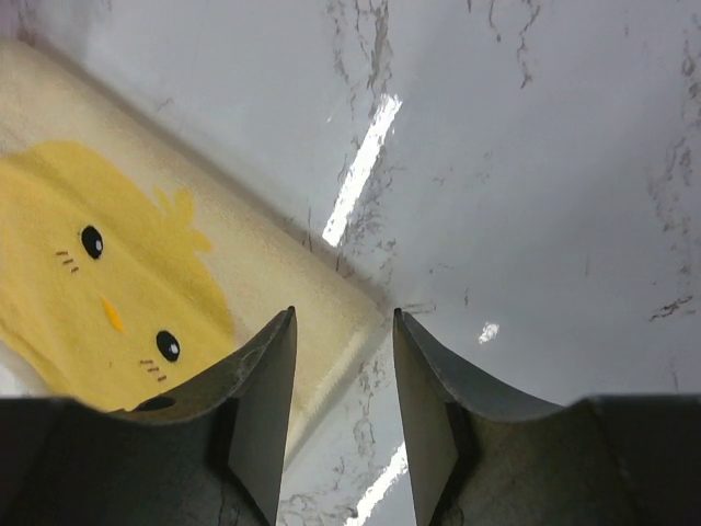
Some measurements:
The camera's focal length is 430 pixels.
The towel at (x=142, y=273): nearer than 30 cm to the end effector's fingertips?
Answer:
Yes.
